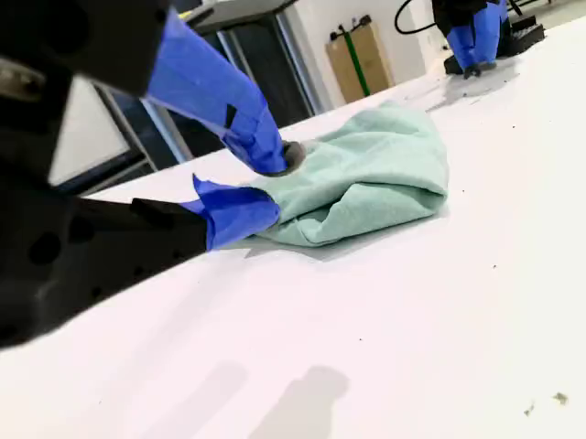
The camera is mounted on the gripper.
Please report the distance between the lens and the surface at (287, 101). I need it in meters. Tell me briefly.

Somewhere near 2.52 meters.

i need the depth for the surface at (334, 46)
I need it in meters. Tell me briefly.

2.58 meters or so.

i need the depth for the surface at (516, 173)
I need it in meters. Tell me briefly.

Estimated at 0.24 meters.

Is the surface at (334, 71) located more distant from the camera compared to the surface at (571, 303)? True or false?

True.

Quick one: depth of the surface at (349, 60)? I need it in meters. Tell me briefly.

Roughly 2.60 meters.

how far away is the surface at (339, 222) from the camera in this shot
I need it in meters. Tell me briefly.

Estimated at 0.22 meters.

